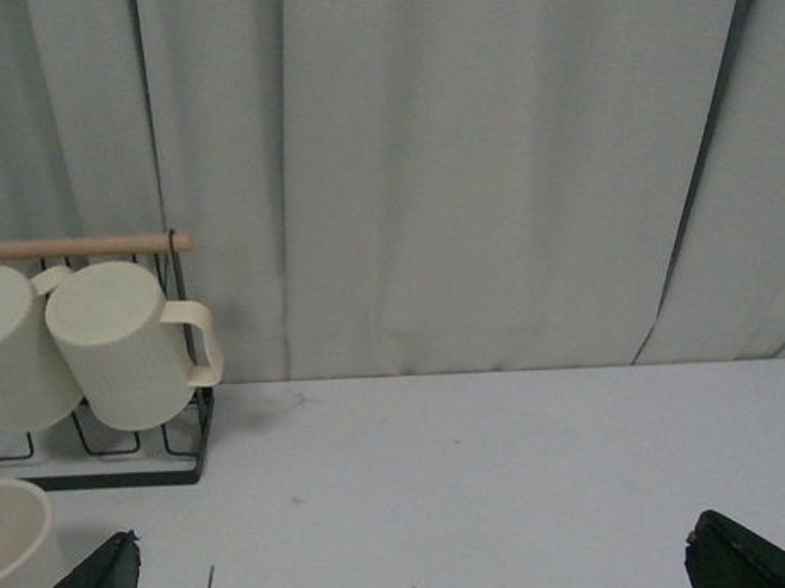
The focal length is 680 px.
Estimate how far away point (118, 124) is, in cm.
48.4
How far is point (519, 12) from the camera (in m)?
0.46
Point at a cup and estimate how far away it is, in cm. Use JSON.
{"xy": [112, 323], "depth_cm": 42.1}
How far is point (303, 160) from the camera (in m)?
0.51
